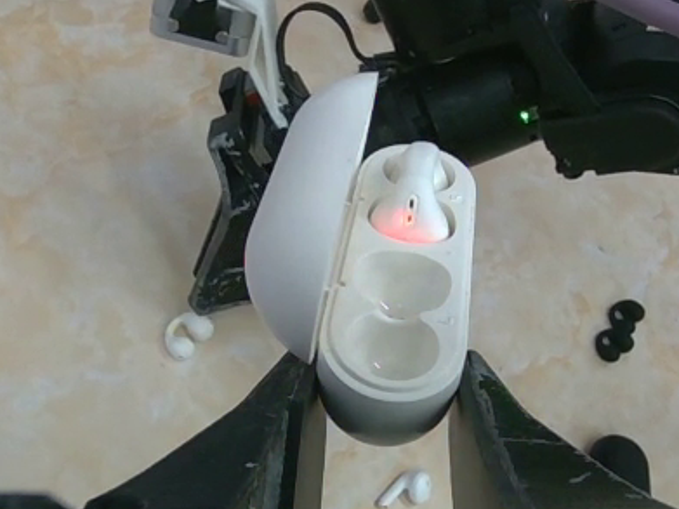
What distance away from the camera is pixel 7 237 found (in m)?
0.42

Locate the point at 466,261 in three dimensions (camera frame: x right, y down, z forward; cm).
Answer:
(2.2, 0.1, 13.0)

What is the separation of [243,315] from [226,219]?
97mm

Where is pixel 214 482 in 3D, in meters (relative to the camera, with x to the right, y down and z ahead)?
(-0.013, 0.025, 0.081)

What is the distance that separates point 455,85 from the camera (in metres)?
0.32

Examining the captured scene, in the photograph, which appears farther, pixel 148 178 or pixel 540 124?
pixel 148 178

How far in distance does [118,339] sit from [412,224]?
12.33 inches

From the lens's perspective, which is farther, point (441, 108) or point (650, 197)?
point (650, 197)

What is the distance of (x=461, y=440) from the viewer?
11.3 centimetres

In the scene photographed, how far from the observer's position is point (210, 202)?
474 millimetres

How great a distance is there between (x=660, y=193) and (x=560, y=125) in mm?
360

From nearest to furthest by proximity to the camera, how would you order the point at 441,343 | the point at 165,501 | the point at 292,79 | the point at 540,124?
the point at 165,501
the point at 441,343
the point at 540,124
the point at 292,79

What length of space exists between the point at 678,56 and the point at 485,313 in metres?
0.25

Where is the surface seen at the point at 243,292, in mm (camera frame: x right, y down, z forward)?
(-50, 20, 402)

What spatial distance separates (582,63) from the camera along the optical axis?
0.30 m

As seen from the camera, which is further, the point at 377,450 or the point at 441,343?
the point at 377,450

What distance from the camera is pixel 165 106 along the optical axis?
50.1 cm

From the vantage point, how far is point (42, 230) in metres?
0.43

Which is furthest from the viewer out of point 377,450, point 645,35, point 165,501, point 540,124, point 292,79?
point 377,450

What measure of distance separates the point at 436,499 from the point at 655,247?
289 millimetres

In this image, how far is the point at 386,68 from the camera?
0.34 metres

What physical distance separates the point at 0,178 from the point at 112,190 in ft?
0.20

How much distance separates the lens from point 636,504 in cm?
7.3
